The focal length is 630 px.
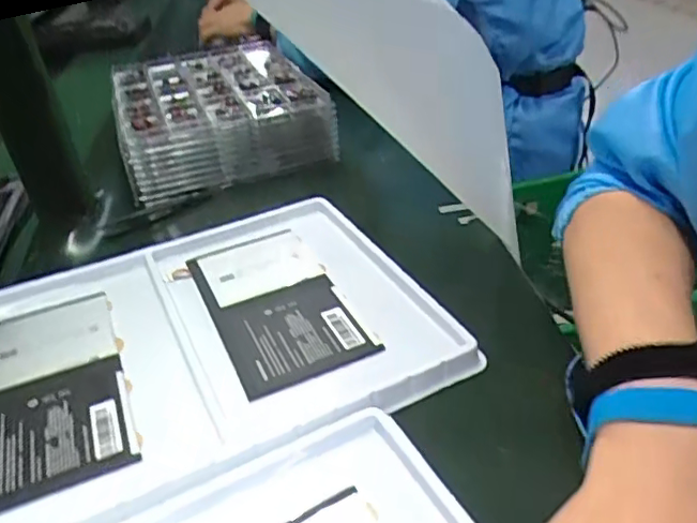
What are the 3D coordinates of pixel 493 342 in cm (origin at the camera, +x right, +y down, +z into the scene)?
(13.4, 7.5, 57.9)

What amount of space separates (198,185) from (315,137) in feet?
0.40

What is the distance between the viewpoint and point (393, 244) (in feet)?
1.84

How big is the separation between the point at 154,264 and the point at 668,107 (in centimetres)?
37.1

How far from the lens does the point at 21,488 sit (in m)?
0.33

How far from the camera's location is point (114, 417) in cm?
36.5

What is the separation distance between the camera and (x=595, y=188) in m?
0.39

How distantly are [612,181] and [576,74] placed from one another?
2.130 feet

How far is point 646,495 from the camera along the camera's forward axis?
0.748 feet

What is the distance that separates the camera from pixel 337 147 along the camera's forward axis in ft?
2.04

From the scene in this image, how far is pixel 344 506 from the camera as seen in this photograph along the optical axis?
0.31m

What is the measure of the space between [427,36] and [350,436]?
0.27 metres

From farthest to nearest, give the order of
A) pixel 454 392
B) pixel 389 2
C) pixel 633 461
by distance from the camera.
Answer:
pixel 389 2 > pixel 454 392 > pixel 633 461

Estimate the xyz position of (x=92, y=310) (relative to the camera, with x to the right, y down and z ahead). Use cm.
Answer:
(-18.4, 3.5, 45.2)

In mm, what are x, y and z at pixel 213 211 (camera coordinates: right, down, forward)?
(-130, -48, 605)

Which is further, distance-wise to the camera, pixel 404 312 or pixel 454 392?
pixel 404 312

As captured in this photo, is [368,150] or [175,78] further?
[175,78]

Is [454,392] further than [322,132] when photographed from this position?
No

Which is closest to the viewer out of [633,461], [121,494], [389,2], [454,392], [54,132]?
[633,461]

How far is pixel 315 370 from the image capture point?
1.271ft

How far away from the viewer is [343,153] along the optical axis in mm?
625

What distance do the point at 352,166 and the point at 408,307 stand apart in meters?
0.23

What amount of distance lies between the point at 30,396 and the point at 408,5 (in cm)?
33.9
